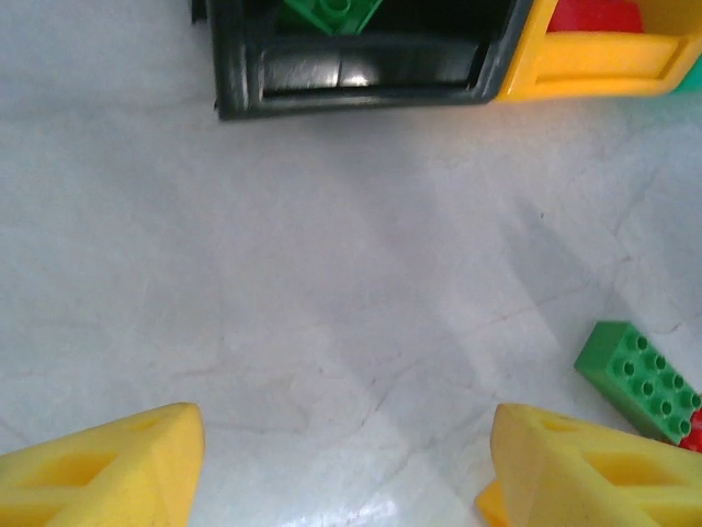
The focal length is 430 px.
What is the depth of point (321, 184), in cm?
19.1
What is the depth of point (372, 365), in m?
0.191
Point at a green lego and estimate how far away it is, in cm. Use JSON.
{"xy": [627, 370], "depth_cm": 21.4}
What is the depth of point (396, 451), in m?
0.190
